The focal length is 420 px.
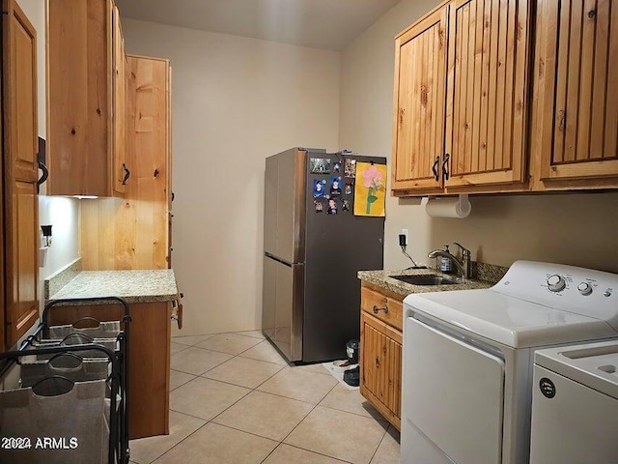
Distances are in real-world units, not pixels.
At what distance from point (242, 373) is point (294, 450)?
1085 millimetres

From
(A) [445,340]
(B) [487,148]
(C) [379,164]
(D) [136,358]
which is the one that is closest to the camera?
(A) [445,340]

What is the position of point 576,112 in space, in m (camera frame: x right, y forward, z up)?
(0.93, 1.47, 0.41)

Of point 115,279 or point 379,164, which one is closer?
point 115,279

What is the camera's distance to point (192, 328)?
4.09 meters

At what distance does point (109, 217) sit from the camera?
288cm

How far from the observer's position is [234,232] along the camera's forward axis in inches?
164

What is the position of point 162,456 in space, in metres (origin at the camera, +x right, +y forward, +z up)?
(-0.74, 2.14, -1.13)

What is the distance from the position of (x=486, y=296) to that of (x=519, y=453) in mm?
686

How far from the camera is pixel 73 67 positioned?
1.97m

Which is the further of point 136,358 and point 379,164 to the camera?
point 379,164

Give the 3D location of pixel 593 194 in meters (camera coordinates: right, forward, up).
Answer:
(1.22, 1.82, 0.16)

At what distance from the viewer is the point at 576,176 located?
4.84 feet

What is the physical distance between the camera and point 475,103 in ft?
6.46

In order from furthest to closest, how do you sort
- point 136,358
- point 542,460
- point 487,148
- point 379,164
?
point 379,164
point 136,358
point 487,148
point 542,460

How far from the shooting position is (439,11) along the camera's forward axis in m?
2.22

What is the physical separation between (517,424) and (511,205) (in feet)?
4.15

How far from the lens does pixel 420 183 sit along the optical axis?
2395 millimetres

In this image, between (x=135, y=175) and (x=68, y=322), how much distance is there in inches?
44.3

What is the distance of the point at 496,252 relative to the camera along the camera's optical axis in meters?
2.33

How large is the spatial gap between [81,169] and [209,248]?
211 cm

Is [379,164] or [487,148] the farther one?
[379,164]

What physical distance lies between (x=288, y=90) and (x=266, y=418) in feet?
10.1
